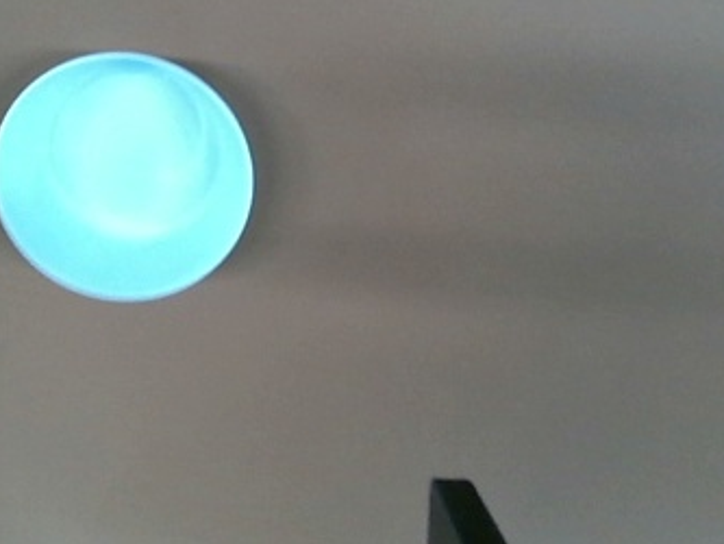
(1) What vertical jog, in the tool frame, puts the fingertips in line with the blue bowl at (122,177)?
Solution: 3.5cm up
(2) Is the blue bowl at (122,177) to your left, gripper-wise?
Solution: yes
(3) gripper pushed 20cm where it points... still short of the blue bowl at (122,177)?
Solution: yes
